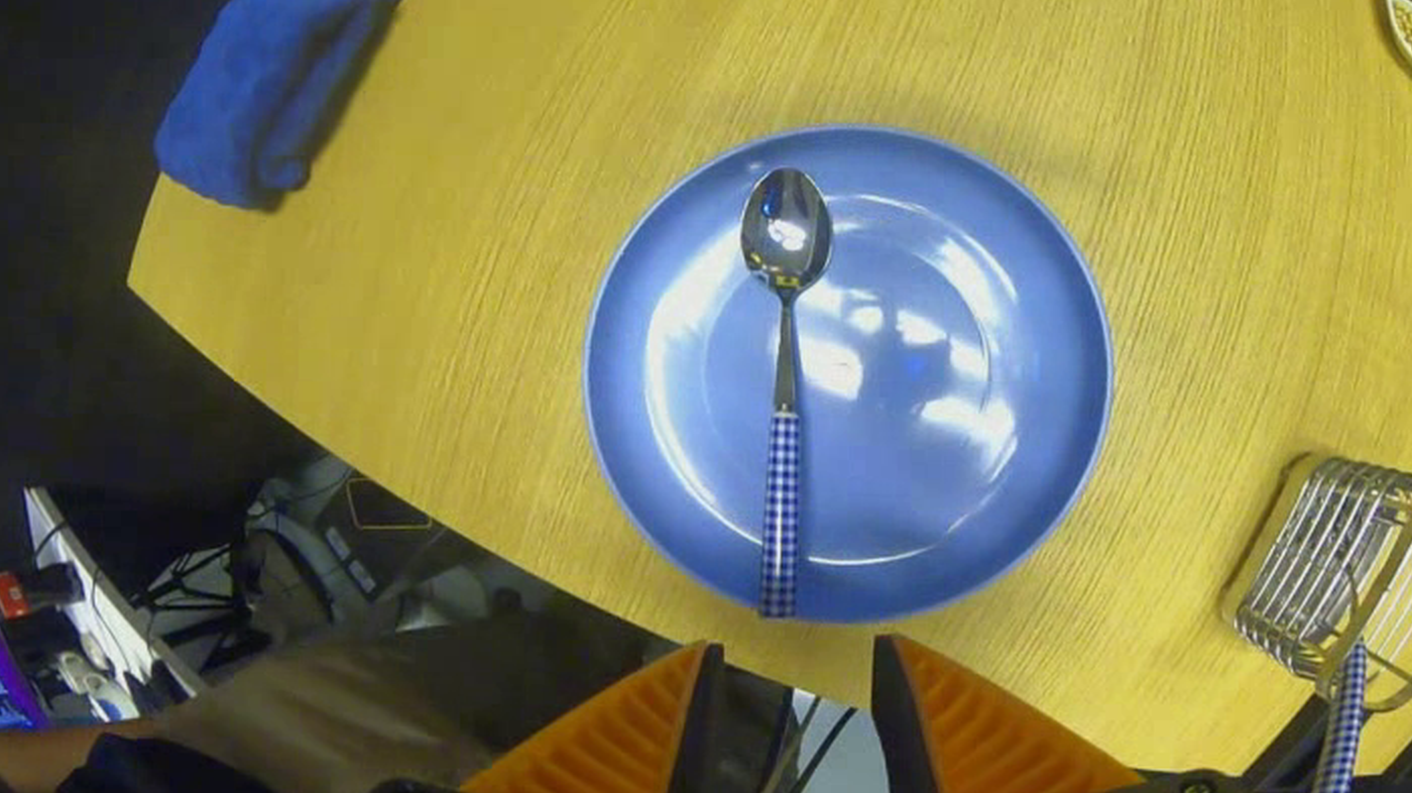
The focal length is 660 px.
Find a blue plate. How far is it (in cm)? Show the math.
Location: (965, 426)
Endpoints: (586, 358), (1110, 391)
Apparent span = √((1110 - 586)² + (391 - 358)²) = 525 px
Real span ≈ 19.9 cm
Distance from the camera = focal length · real span / apparent span = 660 · 19.9 / 525 = 25.0 cm
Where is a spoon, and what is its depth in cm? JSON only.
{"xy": [783, 396], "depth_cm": 25.1}
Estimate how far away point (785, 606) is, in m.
0.23
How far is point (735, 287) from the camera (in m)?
0.26
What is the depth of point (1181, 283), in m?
0.25
